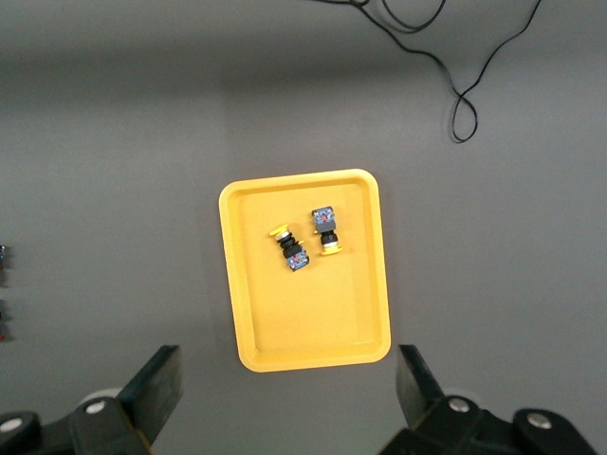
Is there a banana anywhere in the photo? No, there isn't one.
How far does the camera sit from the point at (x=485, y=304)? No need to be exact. around 648mm
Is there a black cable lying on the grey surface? Yes, a black cable lies on the surface near the top of the photo.
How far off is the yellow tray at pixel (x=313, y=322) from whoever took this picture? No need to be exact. around 659mm
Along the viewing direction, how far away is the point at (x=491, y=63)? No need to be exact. around 604mm
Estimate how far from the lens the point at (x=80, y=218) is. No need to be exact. around 654mm
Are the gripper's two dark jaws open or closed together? The jaws are open, with a wide gap between them.
